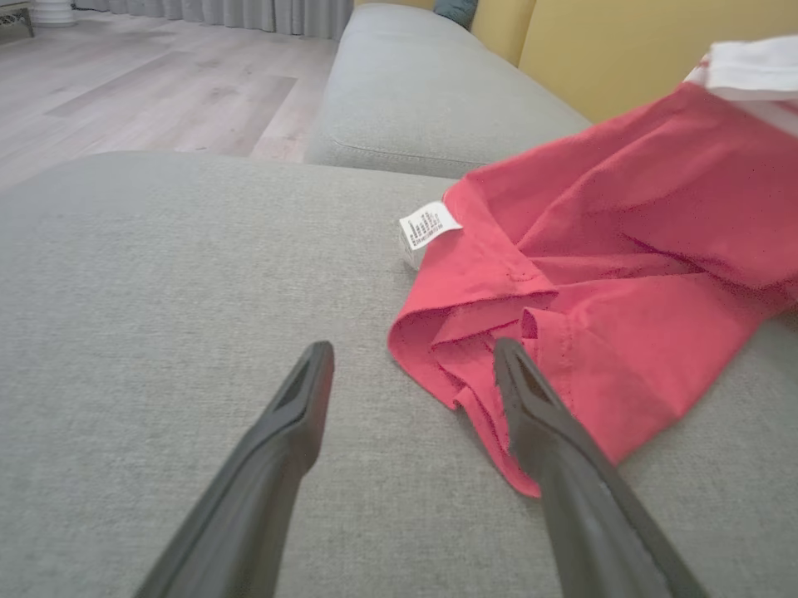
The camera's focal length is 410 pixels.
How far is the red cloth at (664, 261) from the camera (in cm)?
24.9
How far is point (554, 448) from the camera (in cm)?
7.5
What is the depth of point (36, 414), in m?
0.17
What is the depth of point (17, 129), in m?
1.19
